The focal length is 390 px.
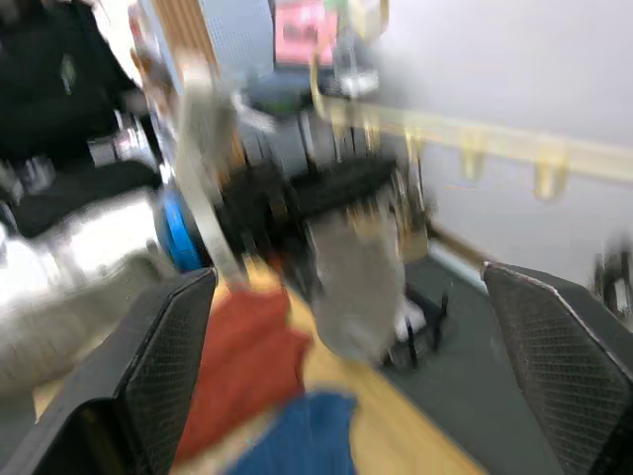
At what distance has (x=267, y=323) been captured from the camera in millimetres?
449

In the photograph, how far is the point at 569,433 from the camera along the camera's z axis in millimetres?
70

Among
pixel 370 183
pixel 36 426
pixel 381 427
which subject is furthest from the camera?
pixel 381 427

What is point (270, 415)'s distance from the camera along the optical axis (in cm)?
37.4

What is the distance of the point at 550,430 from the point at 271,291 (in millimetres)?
425

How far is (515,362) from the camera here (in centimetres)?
9.0

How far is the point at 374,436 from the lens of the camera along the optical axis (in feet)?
1.13

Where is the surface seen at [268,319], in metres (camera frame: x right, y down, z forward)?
(-0.053, 0.092, 0.452)

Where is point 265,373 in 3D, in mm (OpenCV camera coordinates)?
(-50, 137, 399)

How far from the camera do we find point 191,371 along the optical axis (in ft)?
0.27

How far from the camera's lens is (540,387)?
79 mm

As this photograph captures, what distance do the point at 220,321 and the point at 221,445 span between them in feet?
0.46

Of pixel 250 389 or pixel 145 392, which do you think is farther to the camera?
pixel 250 389

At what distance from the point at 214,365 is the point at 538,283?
0.39 m

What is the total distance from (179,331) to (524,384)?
0.08 m

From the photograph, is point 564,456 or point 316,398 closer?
point 564,456

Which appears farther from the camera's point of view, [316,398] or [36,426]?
[316,398]

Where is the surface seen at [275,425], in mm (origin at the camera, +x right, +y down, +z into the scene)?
(-36, 174, 365)

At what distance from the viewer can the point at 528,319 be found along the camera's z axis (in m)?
0.08

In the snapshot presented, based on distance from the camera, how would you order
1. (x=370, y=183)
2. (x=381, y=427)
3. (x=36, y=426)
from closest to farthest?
(x=36, y=426) < (x=370, y=183) < (x=381, y=427)

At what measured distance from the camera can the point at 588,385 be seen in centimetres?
6.5
